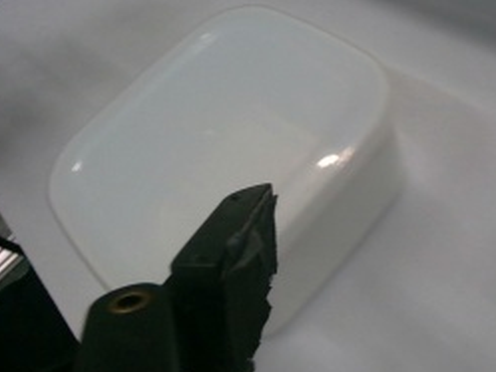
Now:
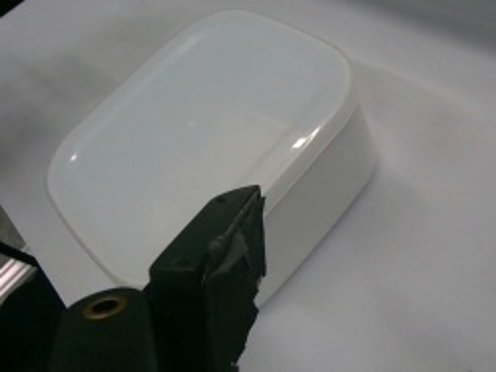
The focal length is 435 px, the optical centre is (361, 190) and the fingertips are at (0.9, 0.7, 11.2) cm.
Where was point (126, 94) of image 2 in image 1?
[137, 93]
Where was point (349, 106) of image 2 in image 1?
[384, 118]
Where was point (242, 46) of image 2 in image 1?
[264, 45]
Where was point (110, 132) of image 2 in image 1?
[119, 135]
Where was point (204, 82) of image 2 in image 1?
[222, 83]
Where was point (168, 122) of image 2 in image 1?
[182, 126]
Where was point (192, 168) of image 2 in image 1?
[209, 178]
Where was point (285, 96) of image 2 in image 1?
[314, 102]
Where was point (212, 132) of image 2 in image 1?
[231, 138]
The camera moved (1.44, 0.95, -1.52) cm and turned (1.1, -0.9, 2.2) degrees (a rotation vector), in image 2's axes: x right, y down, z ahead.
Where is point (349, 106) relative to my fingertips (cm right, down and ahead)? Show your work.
Match in image 1: (384, 118)
Lens distortion: small
Without the rotation = (384, 118) rotated by (-1.1, 0.9, -2.2) degrees = (388, 126)
Disparity in x = 388 - 349 = 39 px
Pixels from centre = 388 - 361 = 27 px
Depth = (focal length · move right - pixels from centre · move ahead) / disparity = (435 · 1.44 - 27 · (-1.52)) / 39 = (626.4 - (-41.04)) / 39 = 667.44 / 39 = 17.1 cm
Right of the camera = (x - centre x) · depth / focal length = (349 - 361) · 17.1 / 435 = -0.5 cm
Down from the camera = (y - centre y) · depth / focal length = (106 - 190) · 17.1 / 435 = -3.3 cm
Offset = (right, down, depth) - fingertips = (-0.5, -3.3, 17.1) - (0.9, 0.7, 11.2) = (-1.4, -4.0, 5.9) cm
If I closed now, would that point be between the fingertips? no
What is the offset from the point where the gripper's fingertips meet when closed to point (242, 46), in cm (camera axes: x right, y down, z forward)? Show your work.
Match in image 1: (264, 45)
Lens distortion: small
Without the rotation = (264, 45) rotated by (-1.1, 0.9, -2.2) degrees = (266, 58)
Disparity in x = 266 - 242 = 24 px
Pixels from centre = 266 - 361 = -95 px
Depth = (focal length · move right - pixels from centre · move ahead) / disparity = (435 · 1.44 - (-95) · (-1.52)) / 24 = (626.4 - 144.4) / 24 = 482 / 24 = 20.1 cm
Right of the camera = (x - centre x) · depth / focal length = (242 - 361) · 20.1 / 435 = -5.5 cm
Down from the camera = (y - centre y) · depth / focal length = (46 - 190) · 20.1 / 435 = -6.7 cm
Offset = (right, down, depth) - fingertips = (-5.5, -6.7, 20.1) - (0.9, 0.7, 11.2) = (-6.4, -7.4, 8.9) cm
If I closed now, would that point be between the fingertips? no
